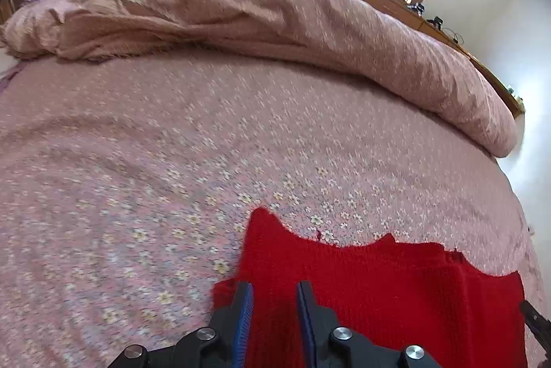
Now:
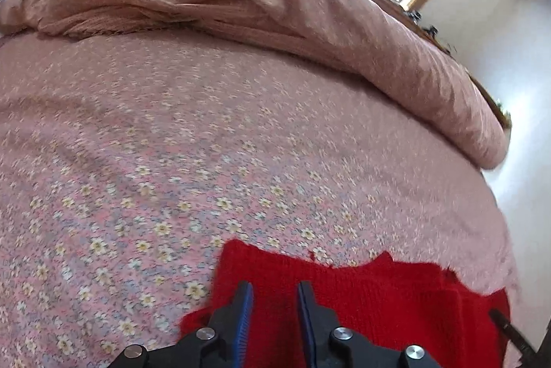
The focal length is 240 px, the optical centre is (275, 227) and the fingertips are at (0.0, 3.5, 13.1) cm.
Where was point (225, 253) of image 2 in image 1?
[245, 236]
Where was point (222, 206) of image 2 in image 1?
[242, 199]
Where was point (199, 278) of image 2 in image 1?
[225, 256]
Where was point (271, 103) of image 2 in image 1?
[281, 110]
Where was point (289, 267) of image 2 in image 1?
[298, 246]
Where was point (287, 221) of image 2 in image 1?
[298, 209]
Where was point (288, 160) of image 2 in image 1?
[298, 159]
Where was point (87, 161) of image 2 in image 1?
[126, 169]
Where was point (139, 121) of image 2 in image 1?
[167, 134]
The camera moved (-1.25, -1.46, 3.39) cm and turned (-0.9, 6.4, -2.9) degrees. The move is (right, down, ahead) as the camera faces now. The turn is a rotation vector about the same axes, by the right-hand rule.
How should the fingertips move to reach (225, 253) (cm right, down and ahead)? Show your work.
Match in image 1: (245, 236)
Lens distortion: small
With the camera's turn undone = (245, 236) rotated by (0.9, -6.4, 2.9) degrees = (217, 230)
Parallax in y = 230 - 253 = -23 px
Pixels from centre = 230 - 227 = 3 px
Depth = (focal length × move down - pixels from centre × move ahead) / parallax = (240 × (-1.46) - 3 × 3.39) / (-23) = (-350.4 - 10.17) / (-23) = -360.57 / (-23) = 15.7 cm
Right of the camera = (x - centre x) × depth / focal length = (225 - 275) × 15.7 / 240 = -3.3 cm
Down from the camera = (y - centre y) × depth / focal length = (253 - 227) × 15.7 / 240 = 1.7 cm
Offset = (right, down, depth) - fingertips = (-3.3, 1.7, 15.7) - (0.0, 3.5, 13.1) = (-3.3, -1.8, 2.6) cm
If I closed now, would that point be between the fingertips? no
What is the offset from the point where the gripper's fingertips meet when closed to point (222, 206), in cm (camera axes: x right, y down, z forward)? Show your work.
Match in image 1: (242, 199)
Lens distortion: small
With the camera's turn undone = (242, 199) rotated by (0.9, -6.4, 2.9) degrees = (216, 192)
Parallax in y = 192 - 206 = -14 px
Pixels from centre = 192 - 227 = -35 px
Depth = (focal length × move down - pixels from centre × move ahead) / parallax = (240 × (-1.46) - (-35) × 3.39) / (-14) = (-350.4 - (-118.65)) / (-14) = -231.75 / (-14) = 16.6 cm
Right of the camera = (x - centre x) × depth / focal length = (222 - 275) × 16.6 / 240 = -3.7 cm
Down from the camera = (y - centre y) × depth / focal length = (206 - 227) × 16.6 / 240 = -1.5 cm
Offset = (right, down, depth) - fingertips = (-3.7, -1.5, 16.6) - (0.0, 3.5, 13.1) = (-3.7, -5.0, 3.5) cm
If I closed now, would that point be between the fingertips? no
